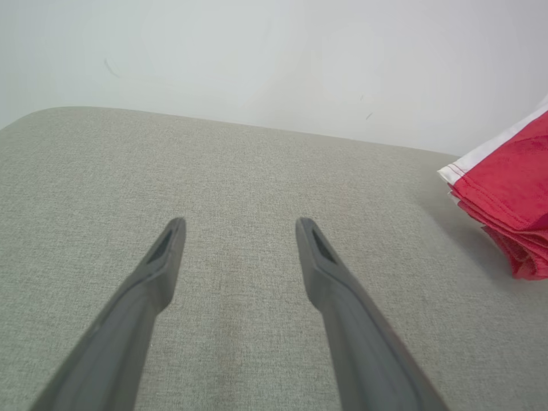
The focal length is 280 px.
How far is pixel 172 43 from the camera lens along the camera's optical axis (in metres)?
0.50

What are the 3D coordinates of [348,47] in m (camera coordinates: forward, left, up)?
(0.552, -0.145, 0.310)

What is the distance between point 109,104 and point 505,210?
0.68 meters

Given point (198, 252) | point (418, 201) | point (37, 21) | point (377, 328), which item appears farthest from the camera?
point (37, 21)

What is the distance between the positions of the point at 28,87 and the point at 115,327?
2.373 feet

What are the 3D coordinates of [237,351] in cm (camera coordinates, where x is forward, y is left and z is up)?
(18.2, 2.4, -9.6)

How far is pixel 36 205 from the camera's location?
22.4cm

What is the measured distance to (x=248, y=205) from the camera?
0.902 ft

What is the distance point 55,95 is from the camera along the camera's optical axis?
0.53m

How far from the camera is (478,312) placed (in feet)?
0.82

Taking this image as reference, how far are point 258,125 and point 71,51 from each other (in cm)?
41.2

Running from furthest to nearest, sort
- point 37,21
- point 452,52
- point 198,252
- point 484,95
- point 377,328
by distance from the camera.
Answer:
point 484,95, point 452,52, point 37,21, point 198,252, point 377,328

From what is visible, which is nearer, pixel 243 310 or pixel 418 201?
pixel 243 310

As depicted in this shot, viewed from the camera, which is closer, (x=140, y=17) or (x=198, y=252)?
(x=198, y=252)

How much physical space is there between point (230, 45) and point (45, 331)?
1.764 ft

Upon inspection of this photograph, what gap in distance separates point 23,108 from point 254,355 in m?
0.72

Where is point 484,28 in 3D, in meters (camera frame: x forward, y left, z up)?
(0.562, -0.410, 0.345)

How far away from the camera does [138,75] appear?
1.739 ft

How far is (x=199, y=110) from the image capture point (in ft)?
1.94

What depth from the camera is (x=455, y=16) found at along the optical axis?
1.776 ft

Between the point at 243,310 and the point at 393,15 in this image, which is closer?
the point at 243,310

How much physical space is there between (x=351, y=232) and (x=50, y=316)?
0.25 metres

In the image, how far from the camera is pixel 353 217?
296mm
